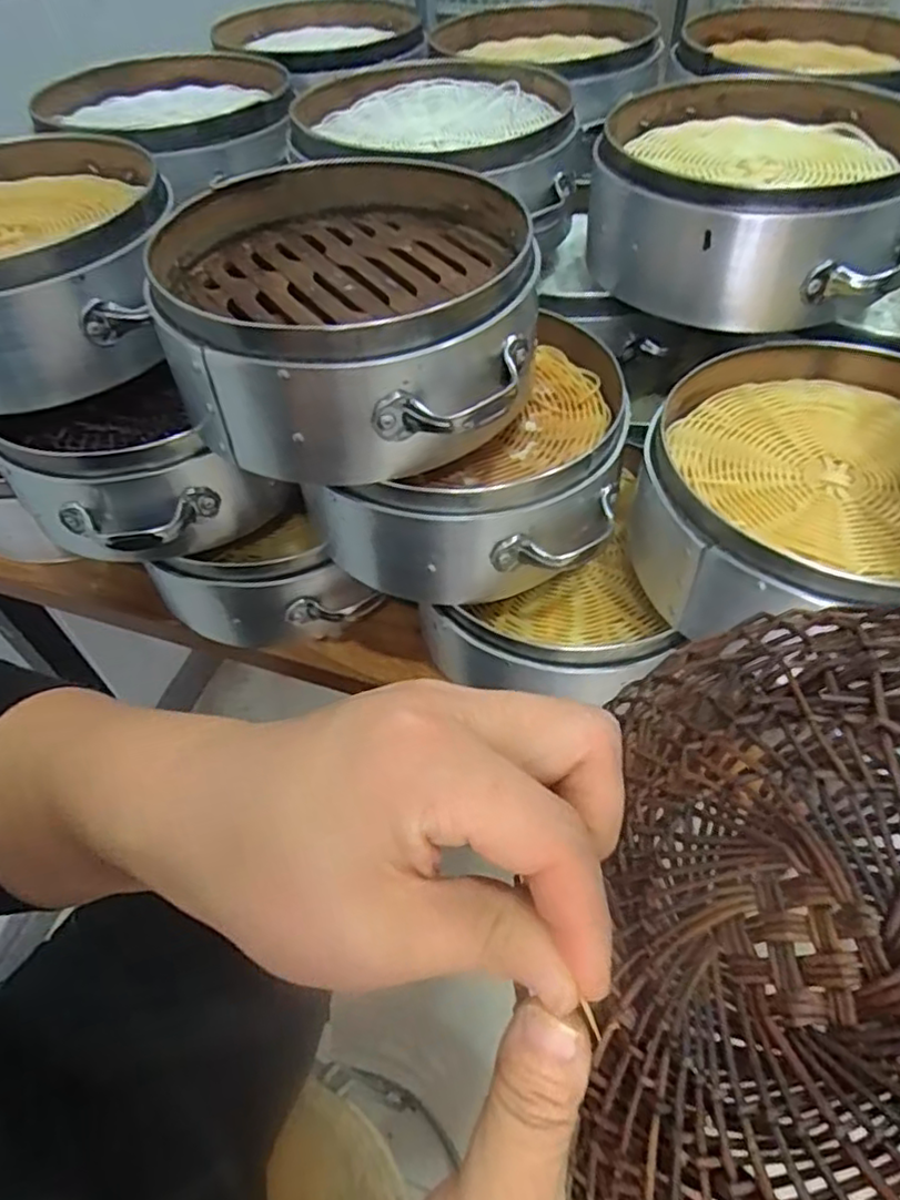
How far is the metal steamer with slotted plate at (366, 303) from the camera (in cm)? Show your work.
Endpoints: (147, 306), (537, 306)
Physical size: about 20.5 cm
Size in the image = 537 - 147 = 390 px
Focal length: about 710 px
Depth = focal length * physical size / size in the image = 710 * 20.5 / 390 = 37.3 cm
